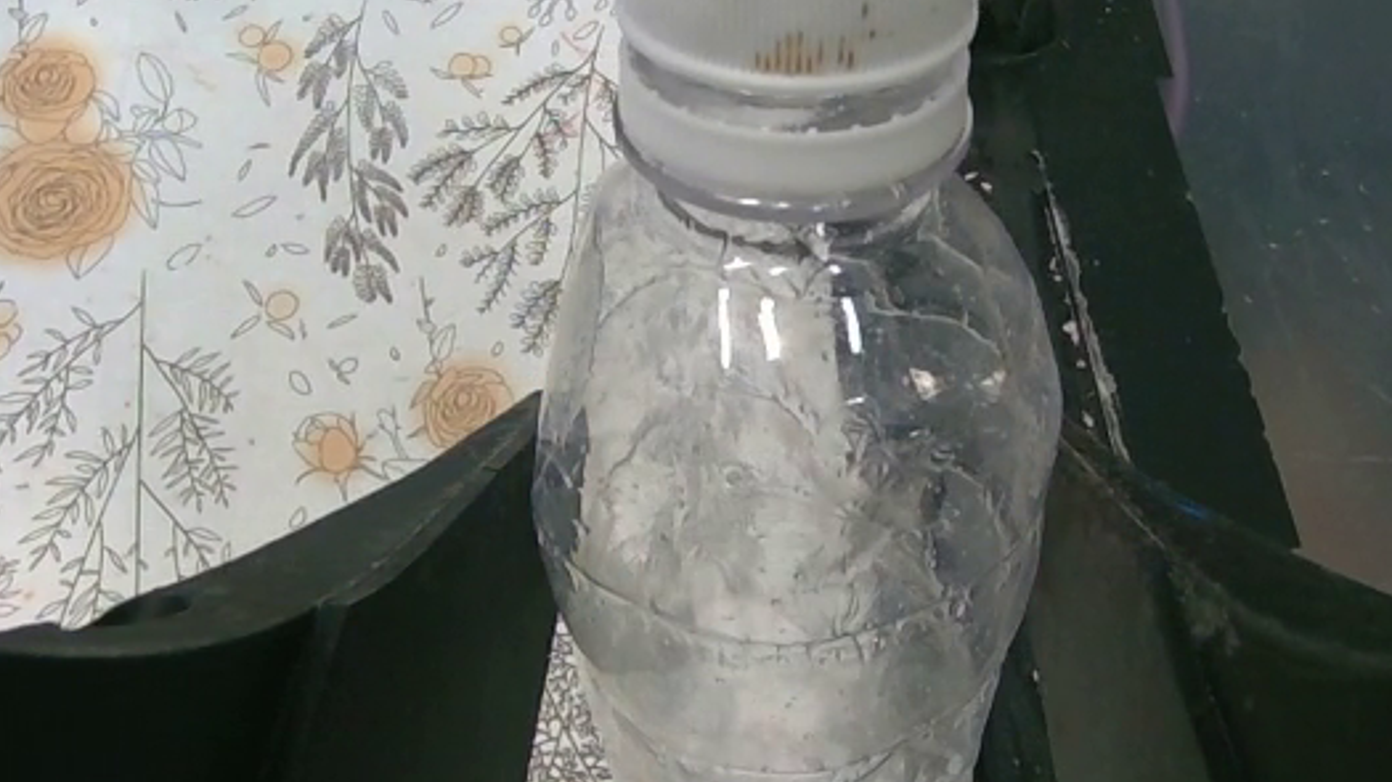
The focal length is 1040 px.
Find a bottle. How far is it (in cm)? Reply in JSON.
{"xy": [804, 393], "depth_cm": 9.4}
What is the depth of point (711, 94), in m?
0.080
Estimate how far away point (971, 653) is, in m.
0.115
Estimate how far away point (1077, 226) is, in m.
0.368
